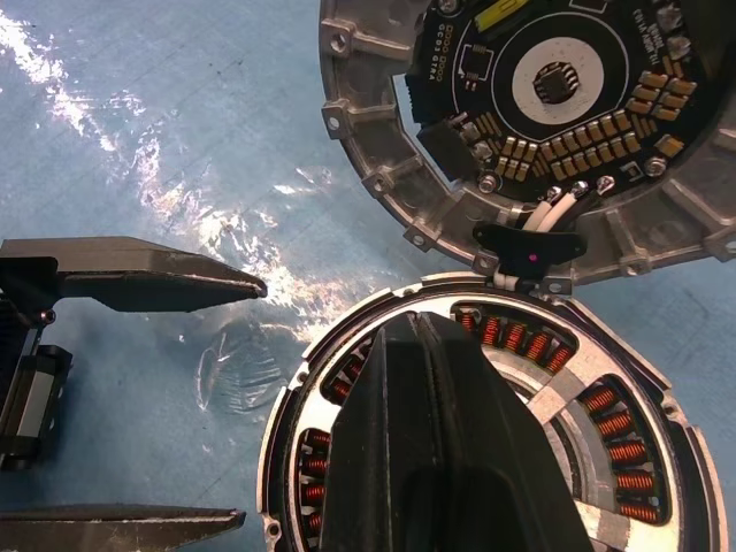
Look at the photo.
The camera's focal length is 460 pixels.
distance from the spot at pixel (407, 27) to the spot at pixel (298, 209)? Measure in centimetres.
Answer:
11.0 cm
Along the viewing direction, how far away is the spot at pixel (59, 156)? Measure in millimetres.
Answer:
229 mm
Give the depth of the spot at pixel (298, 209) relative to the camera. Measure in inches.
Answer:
7.5 in
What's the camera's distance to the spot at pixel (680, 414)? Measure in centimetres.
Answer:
10.1 cm
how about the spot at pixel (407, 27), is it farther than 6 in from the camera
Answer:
no
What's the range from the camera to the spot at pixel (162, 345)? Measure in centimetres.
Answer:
16.9 cm
